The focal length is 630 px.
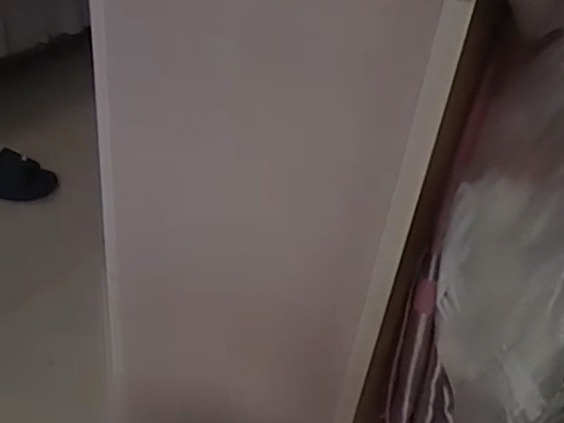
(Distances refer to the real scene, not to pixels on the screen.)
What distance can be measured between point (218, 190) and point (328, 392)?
0.316 m

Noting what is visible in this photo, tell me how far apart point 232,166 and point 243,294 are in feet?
0.652

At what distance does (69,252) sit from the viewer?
121.3 centimetres

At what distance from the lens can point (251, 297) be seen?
759 mm

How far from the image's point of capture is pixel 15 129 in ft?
4.784

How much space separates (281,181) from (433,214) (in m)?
0.153

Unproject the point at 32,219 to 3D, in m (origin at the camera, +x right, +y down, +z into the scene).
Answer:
(-0.536, 0.017, 1.339)

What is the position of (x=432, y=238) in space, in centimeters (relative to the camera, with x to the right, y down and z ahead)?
(14.0, 2.5, 58.4)

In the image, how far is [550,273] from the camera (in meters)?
0.369

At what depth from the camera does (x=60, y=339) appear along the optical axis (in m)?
1.110

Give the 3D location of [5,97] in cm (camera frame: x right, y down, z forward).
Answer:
(-65.0, -26.8, 146.3)

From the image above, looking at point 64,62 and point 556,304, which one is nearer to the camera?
point 556,304

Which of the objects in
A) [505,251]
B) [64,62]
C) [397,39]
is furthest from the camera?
[64,62]

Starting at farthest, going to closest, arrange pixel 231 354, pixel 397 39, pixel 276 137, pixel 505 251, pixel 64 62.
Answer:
pixel 64 62 → pixel 231 354 → pixel 276 137 → pixel 397 39 → pixel 505 251

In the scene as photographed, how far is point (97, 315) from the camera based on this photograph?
3.688 feet

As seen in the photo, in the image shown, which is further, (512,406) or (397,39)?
(397,39)

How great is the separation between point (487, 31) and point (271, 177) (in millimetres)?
260

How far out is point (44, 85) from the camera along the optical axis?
145.4 cm

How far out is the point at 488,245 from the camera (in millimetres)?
418

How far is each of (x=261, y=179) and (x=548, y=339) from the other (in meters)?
0.334

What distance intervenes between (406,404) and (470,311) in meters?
0.282

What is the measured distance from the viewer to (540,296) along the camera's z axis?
1.215 ft
